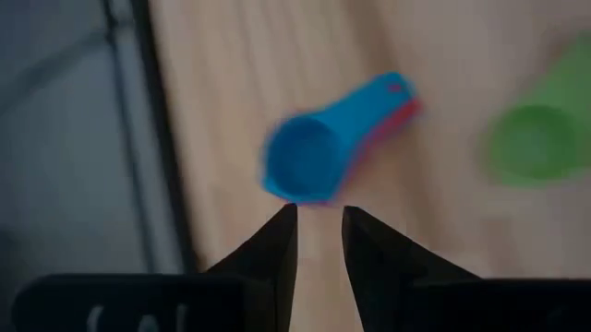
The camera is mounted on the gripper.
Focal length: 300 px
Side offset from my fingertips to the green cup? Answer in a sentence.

The side-to-side move that centers the gripper on the green cup is 17.8 cm right.

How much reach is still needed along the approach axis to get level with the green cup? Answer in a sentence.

To be level with the green cup, the gripper must still advance 12.9 cm.

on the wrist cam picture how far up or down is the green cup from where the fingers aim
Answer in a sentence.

The TCP, moving up or down in the tool frame to center on the green cup, needs to go 0.2 cm up.

